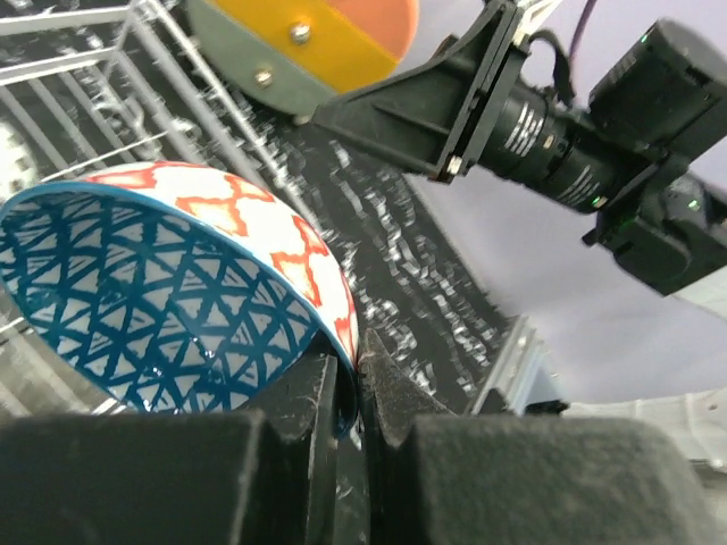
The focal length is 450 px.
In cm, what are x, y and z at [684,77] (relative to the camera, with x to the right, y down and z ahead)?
(17.4, -10.5, 23.3)

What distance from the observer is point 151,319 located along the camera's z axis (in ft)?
0.563

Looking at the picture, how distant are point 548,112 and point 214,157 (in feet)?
1.206

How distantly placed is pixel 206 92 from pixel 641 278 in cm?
49.1

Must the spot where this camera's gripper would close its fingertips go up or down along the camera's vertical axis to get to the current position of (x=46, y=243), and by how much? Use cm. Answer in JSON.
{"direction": "up", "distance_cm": 2.9}

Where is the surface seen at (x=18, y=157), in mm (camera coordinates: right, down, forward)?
(-290, -102, 379)

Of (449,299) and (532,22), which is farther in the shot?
(449,299)

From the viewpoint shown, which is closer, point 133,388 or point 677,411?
point 133,388

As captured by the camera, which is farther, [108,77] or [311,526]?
[108,77]

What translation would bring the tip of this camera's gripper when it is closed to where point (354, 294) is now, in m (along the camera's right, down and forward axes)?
(0.001, 0.006, 0.438)

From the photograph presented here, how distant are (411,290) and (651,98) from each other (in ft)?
1.452

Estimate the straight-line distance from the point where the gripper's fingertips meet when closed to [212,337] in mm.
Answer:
62

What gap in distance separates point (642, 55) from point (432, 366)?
0.477m

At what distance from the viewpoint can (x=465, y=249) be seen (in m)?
0.787

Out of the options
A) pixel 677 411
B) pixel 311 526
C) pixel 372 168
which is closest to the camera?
pixel 311 526

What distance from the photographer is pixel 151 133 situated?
468 mm

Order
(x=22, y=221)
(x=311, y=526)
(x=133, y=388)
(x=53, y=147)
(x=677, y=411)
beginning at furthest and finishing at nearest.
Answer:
(x=677, y=411), (x=53, y=147), (x=133, y=388), (x=22, y=221), (x=311, y=526)

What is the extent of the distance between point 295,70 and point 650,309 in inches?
25.42

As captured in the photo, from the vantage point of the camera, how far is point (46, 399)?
13.38 inches

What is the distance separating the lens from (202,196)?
0.105 metres

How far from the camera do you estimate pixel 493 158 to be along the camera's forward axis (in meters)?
0.289

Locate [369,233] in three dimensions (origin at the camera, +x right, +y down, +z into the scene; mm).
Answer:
(21, -61, 643)

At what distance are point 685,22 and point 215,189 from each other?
63.9 cm

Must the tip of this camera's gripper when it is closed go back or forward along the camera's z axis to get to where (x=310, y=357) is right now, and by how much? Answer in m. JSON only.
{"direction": "back", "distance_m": 0.040}

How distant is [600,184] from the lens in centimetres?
29.3

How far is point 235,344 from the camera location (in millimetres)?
177

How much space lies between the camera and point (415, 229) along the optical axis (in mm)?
717
